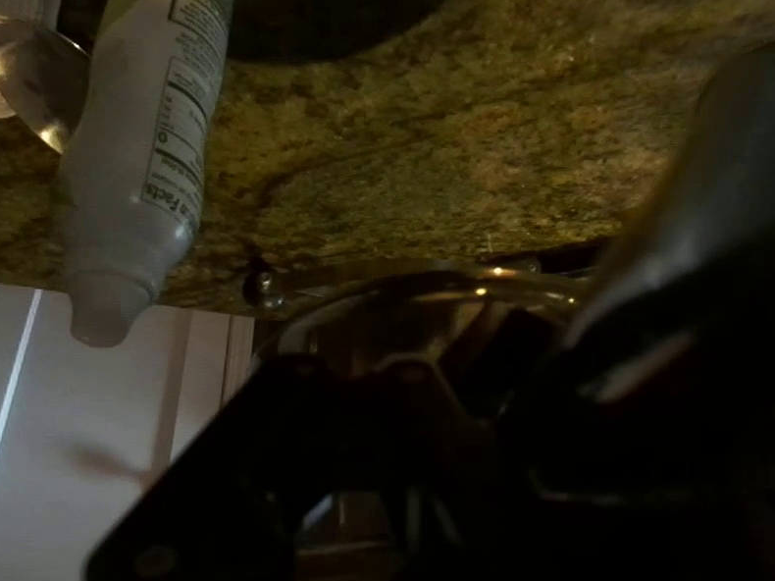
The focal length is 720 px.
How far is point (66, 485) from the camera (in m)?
1.684
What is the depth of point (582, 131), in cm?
45.3
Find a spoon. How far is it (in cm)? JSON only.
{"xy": [38, 63], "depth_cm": 38.0}
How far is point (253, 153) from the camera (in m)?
0.468
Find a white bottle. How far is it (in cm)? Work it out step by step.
Position in the image: (129, 174)
Opposite edges: (81, 119), (204, 138)
Size in the image = √((204 - 81)² + (138 - 119)²) = 124 px
True size ≈ 4.4 cm
Depth = focal length × true size / size in the image = 720 × 4.4 / 124 = 25.5 cm
